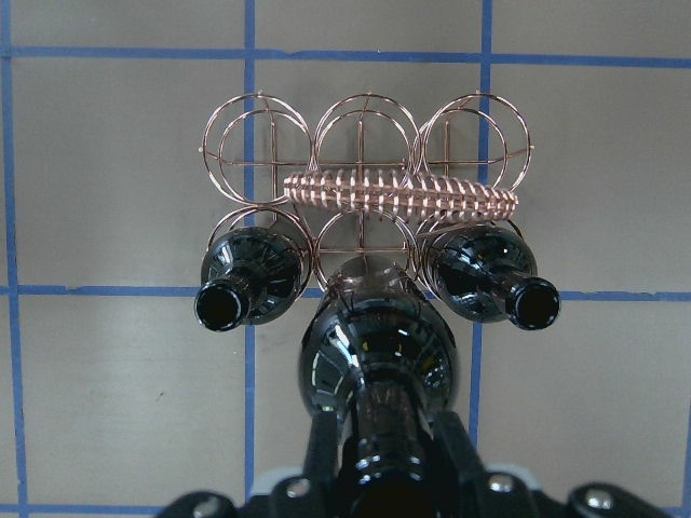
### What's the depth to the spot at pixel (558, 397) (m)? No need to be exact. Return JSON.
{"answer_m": 0.53}

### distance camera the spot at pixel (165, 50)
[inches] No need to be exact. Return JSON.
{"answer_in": 20}

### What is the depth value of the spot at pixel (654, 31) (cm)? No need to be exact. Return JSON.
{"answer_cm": 50}

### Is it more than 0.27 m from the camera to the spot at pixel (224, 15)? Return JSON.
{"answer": true}

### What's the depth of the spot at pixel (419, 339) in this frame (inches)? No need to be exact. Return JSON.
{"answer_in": 8}

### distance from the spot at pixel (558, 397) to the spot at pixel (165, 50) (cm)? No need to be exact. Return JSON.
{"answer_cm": 54}

